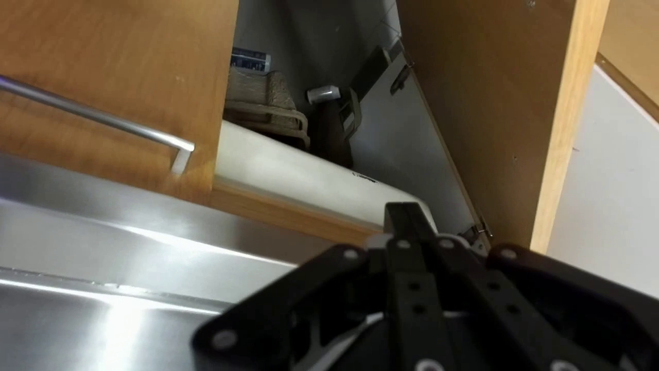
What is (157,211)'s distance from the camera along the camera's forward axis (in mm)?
272

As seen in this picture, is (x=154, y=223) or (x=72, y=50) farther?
(x=72, y=50)

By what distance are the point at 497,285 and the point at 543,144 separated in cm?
24.2

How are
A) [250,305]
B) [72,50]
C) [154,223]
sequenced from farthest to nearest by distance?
[72,50], [154,223], [250,305]

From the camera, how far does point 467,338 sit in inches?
3.46

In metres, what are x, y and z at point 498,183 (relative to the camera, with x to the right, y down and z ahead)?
(0.202, -0.004, 0.460)

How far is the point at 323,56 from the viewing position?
1.057m

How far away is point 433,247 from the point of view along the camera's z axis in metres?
0.126

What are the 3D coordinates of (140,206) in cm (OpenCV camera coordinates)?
(-13.5, 1.4, 26.6)

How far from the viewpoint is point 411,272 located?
0.105m

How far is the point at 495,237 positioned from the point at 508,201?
0.121 metres

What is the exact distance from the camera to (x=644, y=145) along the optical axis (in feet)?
1.594

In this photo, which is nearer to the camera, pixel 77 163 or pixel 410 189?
pixel 77 163

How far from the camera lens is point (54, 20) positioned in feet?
1.181

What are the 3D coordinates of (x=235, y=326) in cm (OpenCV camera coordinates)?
(-2.3, 3.3, 8.9)

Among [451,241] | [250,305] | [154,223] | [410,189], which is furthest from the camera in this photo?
[410,189]

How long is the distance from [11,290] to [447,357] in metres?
0.356

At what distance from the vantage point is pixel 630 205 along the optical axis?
47.9 cm

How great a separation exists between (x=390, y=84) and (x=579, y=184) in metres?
0.550

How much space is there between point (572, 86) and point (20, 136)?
0.381 metres

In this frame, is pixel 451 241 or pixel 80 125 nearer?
pixel 451 241

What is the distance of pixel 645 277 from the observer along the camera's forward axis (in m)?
0.445

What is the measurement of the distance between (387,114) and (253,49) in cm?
40.4
